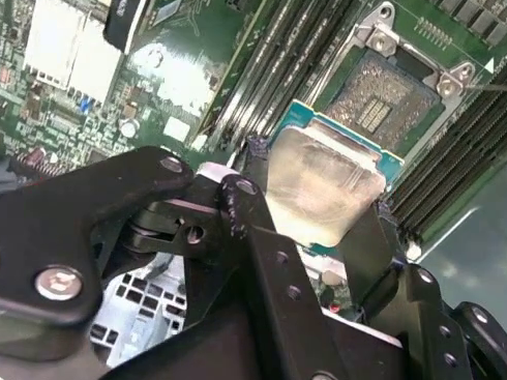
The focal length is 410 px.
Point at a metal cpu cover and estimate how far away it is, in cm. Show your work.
Pixel: (324, 177)
Edge pixels: (268, 158), (363, 212)
Size in the image = √((363 - 268)² + (212 - 158)²) = 109 px
Physical size ≈ 4.0 cm
Depth = focal length × physical size / size in the image = 410 × 4.0 / 109 = 15.0 cm
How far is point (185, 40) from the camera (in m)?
0.22
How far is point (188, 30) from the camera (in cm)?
21.4
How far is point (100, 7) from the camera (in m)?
0.21
